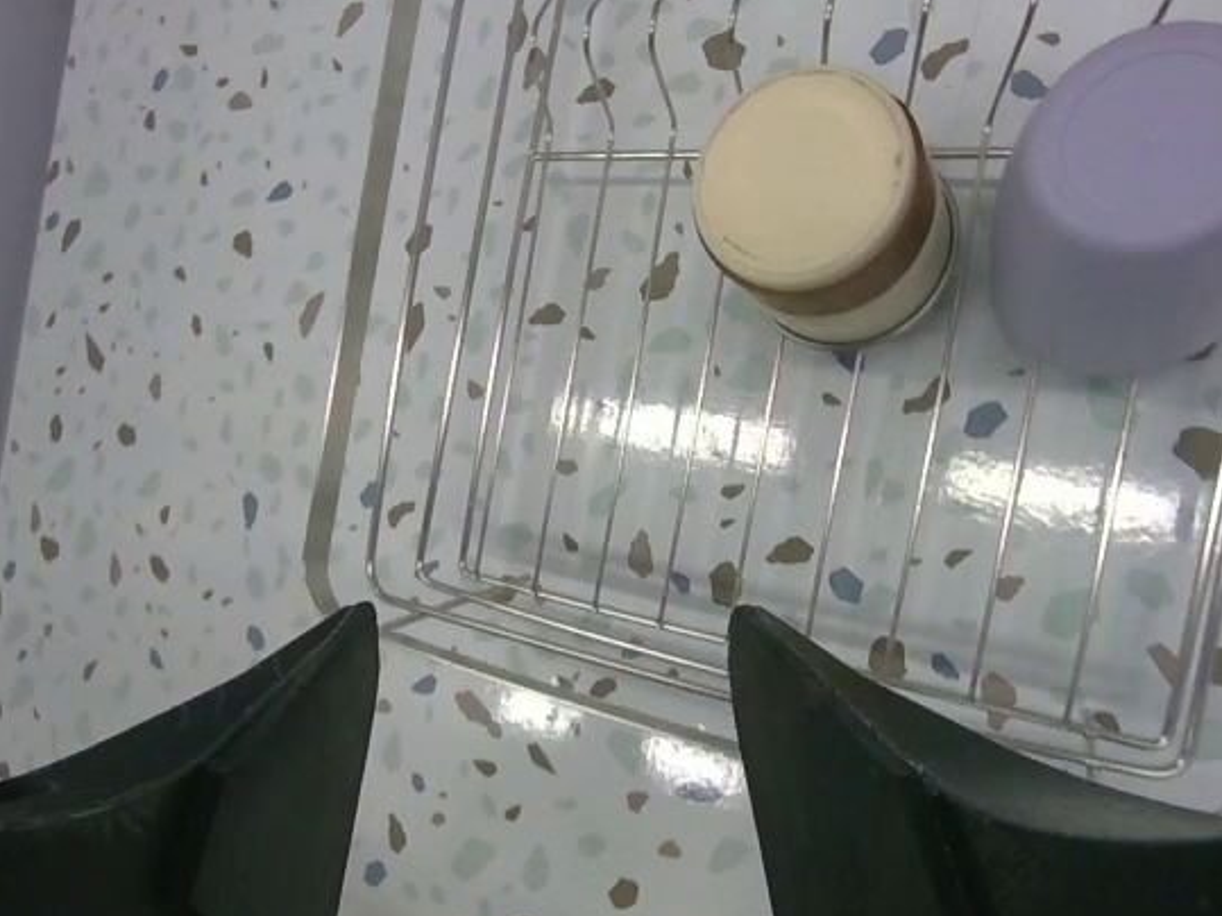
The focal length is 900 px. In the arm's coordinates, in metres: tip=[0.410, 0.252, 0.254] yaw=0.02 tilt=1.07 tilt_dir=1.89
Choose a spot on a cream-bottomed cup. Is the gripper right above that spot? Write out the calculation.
Cream-bottomed cup: pixel (819, 200)
Going straight down, the gripper lands at: (839, 625)
Error right in the picture: about 0.023 m, ignoring height (the point only appears left of the landing spot because of the viewpoint)
Error up in the picture: about 0.121 m
Picture right, in the arm's axes = (cos(yaw), sin(yaw)) = (cos(0.02), sin(0.02)) = (1.000, 0.020)
Picture up, in the arm's axes = (-sin(yaw), cos(yaw)) = (-0.020, 1.000)
Move = error right * picture right + error up * picture up = 0.023 * (1.000, 0.020) + 0.121 * (-0.020, 1.000) = (0.021, 0.121) m
Goal = tip + move = (0.410, 0.252) + (0.021, 0.121) = (0.431, 0.373) m
Length of the move = sqrt(0.021^2 + 0.121^2) = 0.123 m
Lined up (within 0.02 m)? 0.123 >= 0.02, so no
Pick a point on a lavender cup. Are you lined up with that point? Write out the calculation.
Lavender cup: pixel (1132, 189)
Going straight down, the gripper lands at: (839, 625)
Error right in the picture: about 0.097 m
Error up in the picture: about 0.097 m
Picture right, in the arm's axes = (cos(yaw), sin(yaw)) = (cos(0.02), sin(0.02)) = (1.000, 0.020)
Picture up, in the arm's axes = (-sin(yaw), cos(yaw)) = (-0.020, 1.000)
Move = error right * picture right + error up * picture up = 0.097 * (1.000, 0.020) + 0.097 * (-0.020, 1.000) = (0.095, 0.099) m
Goal = tip + move = (0.410, 0.252) + (0.095, 0.099) = (0.505, 0.351) m
Length of the move = sqrt(0.095^2 + 0.099^2) = 0.137 m
Lined up (within 0.02 m)? 0.137 >= 0.02, so no
